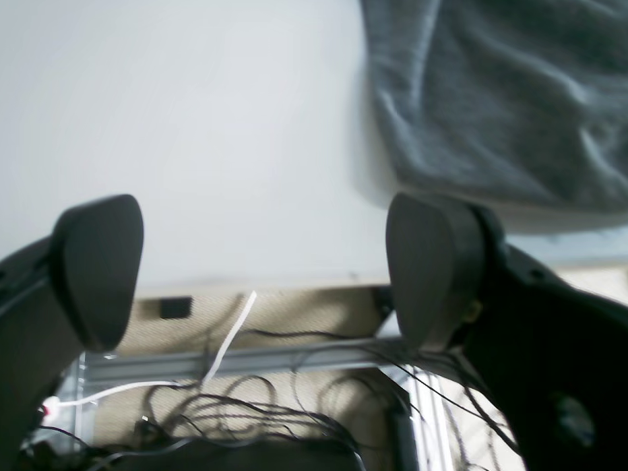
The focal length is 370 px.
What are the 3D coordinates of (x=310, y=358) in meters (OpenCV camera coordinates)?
(-0.009, 0.290, 0.860)

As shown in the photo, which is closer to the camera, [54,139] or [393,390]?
[54,139]

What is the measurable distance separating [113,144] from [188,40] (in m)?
0.07

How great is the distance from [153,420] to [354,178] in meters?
0.92

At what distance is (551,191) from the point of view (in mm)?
179

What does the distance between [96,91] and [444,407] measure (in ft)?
2.85

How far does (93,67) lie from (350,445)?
0.86 m

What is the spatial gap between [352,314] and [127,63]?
78.6cm

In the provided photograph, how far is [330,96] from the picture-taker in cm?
19.5

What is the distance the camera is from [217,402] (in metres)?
0.86

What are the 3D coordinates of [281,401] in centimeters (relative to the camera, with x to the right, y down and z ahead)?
(-7.9, 39.8, 86.5)

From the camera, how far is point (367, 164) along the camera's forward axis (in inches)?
7.39

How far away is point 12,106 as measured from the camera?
0.635ft

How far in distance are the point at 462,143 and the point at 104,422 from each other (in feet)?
3.37

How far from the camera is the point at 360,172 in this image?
0.612 feet

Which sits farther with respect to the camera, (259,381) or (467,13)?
(259,381)

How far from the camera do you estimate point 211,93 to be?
19.5cm

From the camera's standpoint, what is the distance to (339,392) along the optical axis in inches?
34.16

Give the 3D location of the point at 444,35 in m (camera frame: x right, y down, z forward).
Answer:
(0.067, -0.105, 0.201)

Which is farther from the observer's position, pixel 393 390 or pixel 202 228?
pixel 393 390

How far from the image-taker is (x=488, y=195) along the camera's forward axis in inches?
7.08
